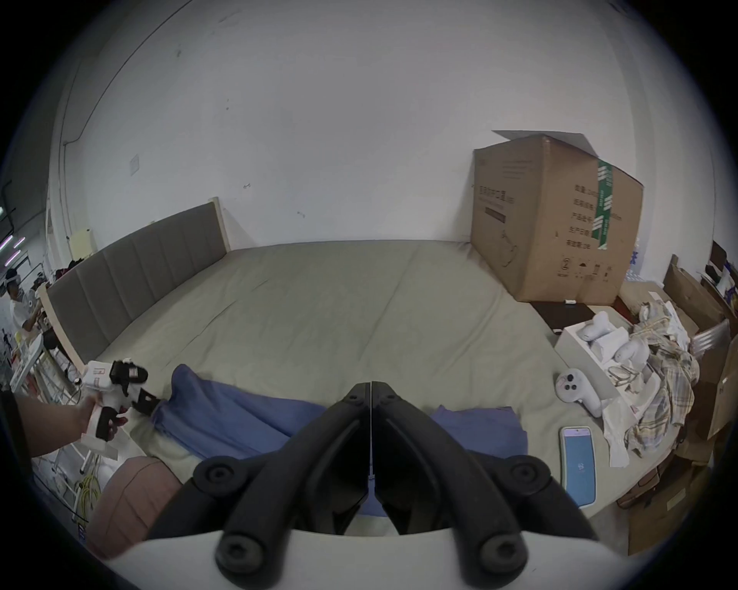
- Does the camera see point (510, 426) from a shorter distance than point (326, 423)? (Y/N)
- N
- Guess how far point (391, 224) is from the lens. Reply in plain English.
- Looking through the camera, point (391, 224) is about 112.0cm away.
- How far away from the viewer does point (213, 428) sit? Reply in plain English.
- The scene depth at point (213, 428) is 27.5cm.
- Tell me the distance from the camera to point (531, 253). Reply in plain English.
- From the lens, point (531, 253) is about 50.6cm away.
